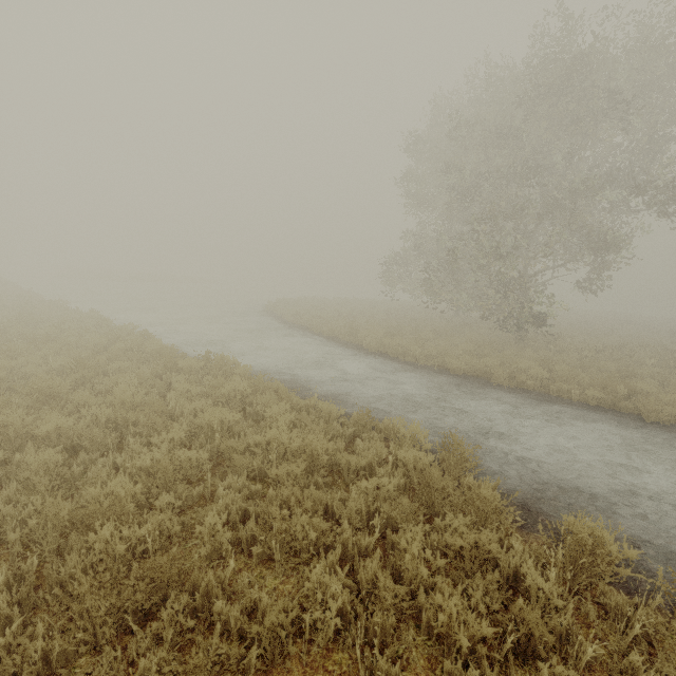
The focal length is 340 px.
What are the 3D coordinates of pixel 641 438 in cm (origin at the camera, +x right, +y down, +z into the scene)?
(711, 236, 792)

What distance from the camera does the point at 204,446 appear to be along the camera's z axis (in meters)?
5.82

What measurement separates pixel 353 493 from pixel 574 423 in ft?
23.2

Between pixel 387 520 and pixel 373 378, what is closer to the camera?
pixel 387 520

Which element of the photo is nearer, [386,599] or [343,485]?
[386,599]

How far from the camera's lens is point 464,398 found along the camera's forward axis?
977 cm

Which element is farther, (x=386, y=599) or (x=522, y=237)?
(x=522, y=237)

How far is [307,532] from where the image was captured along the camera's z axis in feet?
12.2

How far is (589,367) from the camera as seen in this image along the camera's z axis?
1248 centimetres

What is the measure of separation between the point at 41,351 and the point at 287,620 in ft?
34.0

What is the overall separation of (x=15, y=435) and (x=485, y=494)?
6.98 m

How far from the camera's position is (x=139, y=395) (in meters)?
7.07

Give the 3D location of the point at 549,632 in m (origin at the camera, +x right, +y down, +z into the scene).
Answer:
(1.94, 2.70, 3.10)

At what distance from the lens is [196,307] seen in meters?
25.9

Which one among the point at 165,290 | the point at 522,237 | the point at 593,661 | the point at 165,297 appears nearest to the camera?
the point at 593,661

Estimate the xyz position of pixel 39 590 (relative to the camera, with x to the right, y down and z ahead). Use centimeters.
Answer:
(-286, 242, 323)

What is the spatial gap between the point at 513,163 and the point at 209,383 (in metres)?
14.5

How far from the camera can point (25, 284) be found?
3344 cm

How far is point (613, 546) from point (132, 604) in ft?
15.6

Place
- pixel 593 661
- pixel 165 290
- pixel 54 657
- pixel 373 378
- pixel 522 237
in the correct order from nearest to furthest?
pixel 54 657
pixel 593 661
pixel 373 378
pixel 522 237
pixel 165 290

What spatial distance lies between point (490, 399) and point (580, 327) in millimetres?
19279

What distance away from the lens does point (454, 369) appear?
39.5 ft
